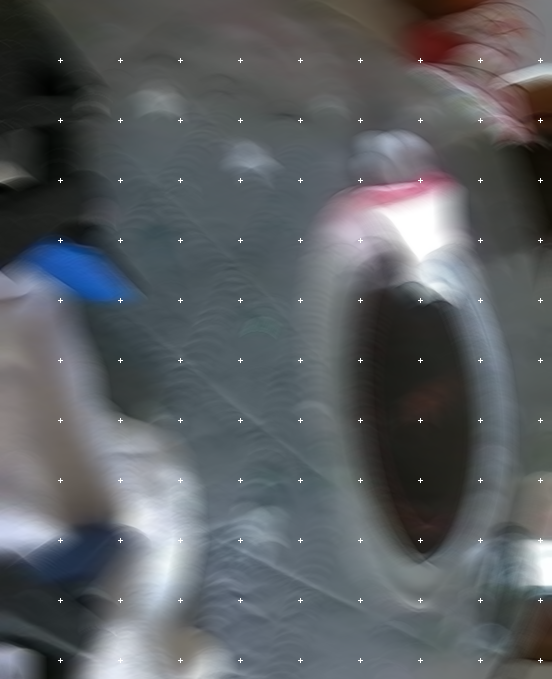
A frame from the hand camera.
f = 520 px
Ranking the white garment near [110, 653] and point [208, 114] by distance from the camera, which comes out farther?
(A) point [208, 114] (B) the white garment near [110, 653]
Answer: A
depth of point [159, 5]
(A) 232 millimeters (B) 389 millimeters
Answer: A
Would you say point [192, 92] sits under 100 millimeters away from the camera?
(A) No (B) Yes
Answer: A
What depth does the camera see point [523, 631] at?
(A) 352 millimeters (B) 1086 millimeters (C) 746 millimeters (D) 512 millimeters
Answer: D
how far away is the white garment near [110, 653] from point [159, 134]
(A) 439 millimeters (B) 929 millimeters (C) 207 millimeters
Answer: C
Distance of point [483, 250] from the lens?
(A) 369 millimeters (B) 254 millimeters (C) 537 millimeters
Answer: C
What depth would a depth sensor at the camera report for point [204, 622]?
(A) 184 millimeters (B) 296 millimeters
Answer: A
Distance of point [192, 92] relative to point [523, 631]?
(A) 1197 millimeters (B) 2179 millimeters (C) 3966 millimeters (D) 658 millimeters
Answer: D
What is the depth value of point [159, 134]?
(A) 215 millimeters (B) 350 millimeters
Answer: A
